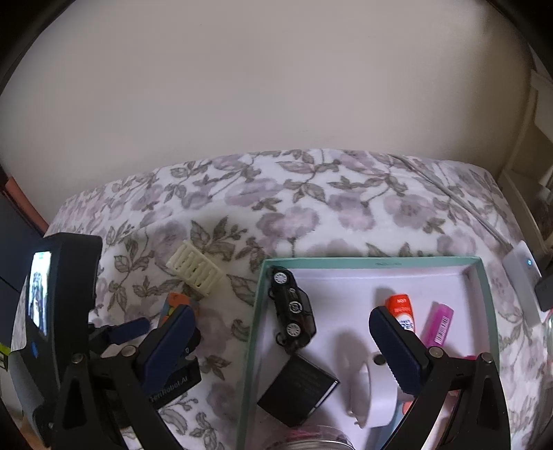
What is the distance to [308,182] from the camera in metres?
0.279

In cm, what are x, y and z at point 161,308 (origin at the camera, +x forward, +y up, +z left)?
(20.7, -7.3, 13.5)

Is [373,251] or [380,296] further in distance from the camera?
[373,251]

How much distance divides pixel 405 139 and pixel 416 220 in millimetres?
177

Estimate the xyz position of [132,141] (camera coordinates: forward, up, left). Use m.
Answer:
(0.343, 0.223, 0.323)

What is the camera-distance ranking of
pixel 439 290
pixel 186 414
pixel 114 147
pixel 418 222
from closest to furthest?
pixel 186 414
pixel 439 290
pixel 418 222
pixel 114 147

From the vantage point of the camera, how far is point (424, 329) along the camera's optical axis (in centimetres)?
15.2

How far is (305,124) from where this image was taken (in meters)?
0.306

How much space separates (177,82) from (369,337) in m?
0.443

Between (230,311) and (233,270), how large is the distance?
4.4 centimetres

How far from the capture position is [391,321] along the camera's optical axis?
0.281 ft

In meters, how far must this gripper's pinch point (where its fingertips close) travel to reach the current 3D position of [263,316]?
0.059

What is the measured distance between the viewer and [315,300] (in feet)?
0.618

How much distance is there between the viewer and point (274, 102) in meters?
0.281

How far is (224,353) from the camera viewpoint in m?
0.174

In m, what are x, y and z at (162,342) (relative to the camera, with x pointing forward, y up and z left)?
(0.071, -0.040, 0.048)

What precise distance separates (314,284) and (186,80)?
36.4 centimetres

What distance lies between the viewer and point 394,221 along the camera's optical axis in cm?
22.5

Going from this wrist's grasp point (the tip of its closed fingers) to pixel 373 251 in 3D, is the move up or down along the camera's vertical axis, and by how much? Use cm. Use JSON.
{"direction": "up", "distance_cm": 2.8}

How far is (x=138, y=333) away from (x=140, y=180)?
34.1 centimetres

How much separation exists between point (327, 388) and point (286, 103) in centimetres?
35.7

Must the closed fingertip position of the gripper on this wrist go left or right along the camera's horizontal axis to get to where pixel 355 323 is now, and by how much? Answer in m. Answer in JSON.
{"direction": "right", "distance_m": 0.065}

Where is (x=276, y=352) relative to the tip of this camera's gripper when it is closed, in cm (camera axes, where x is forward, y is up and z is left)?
(3.8, -5.8, 0.4)

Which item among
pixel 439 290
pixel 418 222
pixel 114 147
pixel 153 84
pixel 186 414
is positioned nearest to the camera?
pixel 186 414

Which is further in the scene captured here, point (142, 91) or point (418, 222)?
point (142, 91)

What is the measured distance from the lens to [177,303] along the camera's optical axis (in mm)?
183

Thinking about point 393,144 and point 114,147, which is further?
point 114,147
